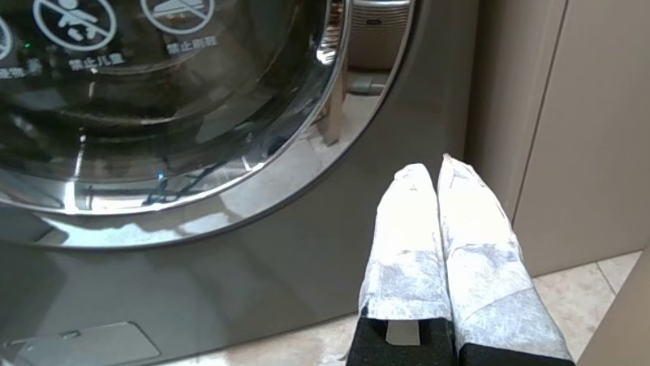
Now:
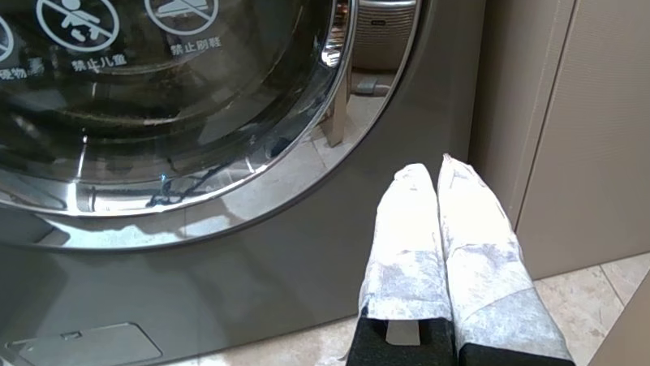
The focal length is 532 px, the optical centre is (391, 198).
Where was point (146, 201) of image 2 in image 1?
[143, 200]
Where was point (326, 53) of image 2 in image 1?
[321, 52]
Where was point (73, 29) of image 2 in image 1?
[70, 28]
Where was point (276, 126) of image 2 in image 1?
[272, 124]
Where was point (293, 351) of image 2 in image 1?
[291, 350]
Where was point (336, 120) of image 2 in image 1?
[332, 119]
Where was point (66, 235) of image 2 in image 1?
[65, 234]
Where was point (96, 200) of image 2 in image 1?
[93, 198]
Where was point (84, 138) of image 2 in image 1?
[82, 137]
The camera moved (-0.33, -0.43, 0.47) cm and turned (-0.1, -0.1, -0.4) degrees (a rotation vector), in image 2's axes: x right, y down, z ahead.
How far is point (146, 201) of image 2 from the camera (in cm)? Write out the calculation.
Match in image 1: (143, 200)
Lens distortion: small
With the camera's turn undone = (143, 200) rotated by (0.1, 0.1, 0.4) degrees = (144, 197)
Shift in y = 197 - 201 = -4 px, too small to triangulate
Estimated depth: about 52.9 cm
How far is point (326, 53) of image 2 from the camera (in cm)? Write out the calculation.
Match in image 1: (321, 52)
Lens distortion: small
With the camera's turn undone = (321, 52) rotated by (0.1, 0.1, 0.4) degrees = (323, 51)
Shift in x = 323 - 326 = -3 px, too small to triangulate
Estimated depth: about 47.7 cm
